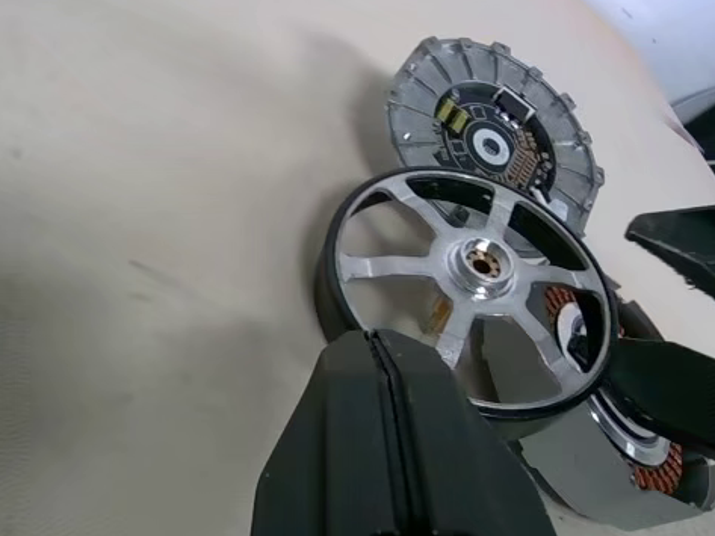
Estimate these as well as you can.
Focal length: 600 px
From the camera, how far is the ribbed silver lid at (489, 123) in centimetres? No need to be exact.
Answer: roughly 22 cm
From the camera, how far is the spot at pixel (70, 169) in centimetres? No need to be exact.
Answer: roughly 13 cm
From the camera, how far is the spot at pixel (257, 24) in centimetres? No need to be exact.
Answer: roughly 22 cm
